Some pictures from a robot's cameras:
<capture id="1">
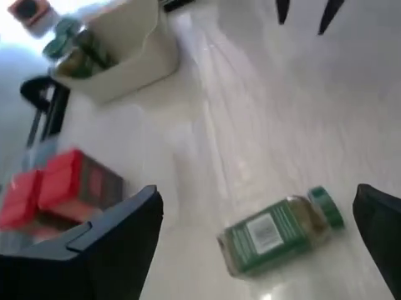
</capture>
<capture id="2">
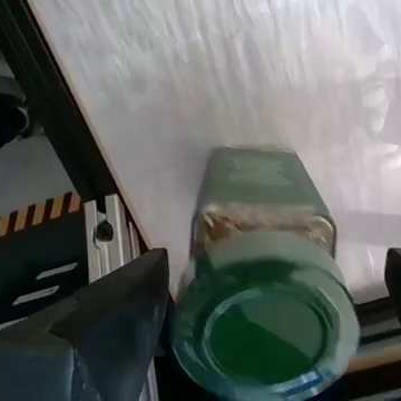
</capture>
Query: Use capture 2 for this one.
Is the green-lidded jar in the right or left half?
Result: right
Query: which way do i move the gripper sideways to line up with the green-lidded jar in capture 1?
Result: right
